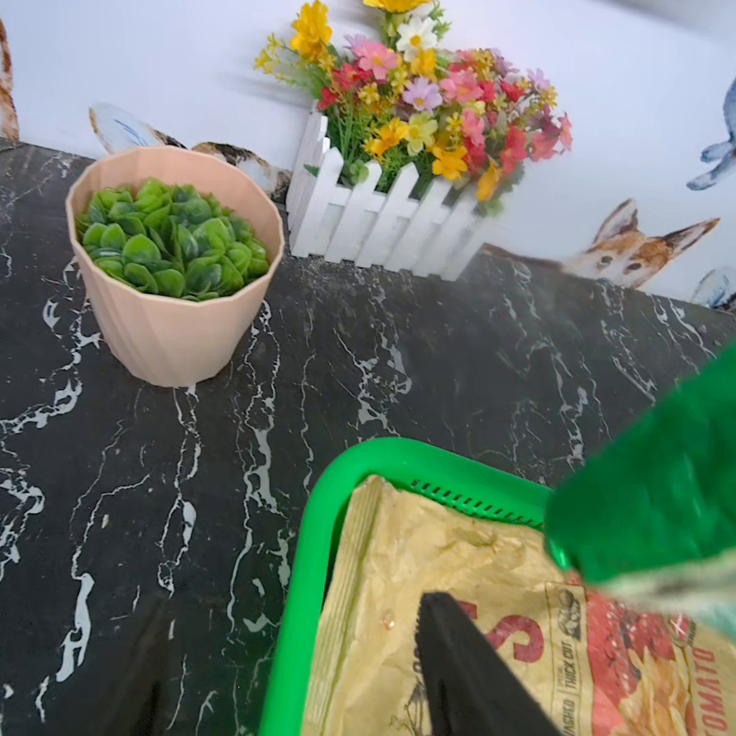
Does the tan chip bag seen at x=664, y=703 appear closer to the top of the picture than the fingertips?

no

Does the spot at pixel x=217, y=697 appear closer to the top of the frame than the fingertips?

no

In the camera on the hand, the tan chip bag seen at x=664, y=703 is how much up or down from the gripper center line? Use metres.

down 0.186

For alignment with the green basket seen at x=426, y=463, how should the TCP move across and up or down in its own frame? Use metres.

right 0.076 and down 0.091

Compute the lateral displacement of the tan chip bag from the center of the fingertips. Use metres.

right 0.203

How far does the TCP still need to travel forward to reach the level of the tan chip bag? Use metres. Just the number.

0.082

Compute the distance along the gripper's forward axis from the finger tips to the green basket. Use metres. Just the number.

0.160

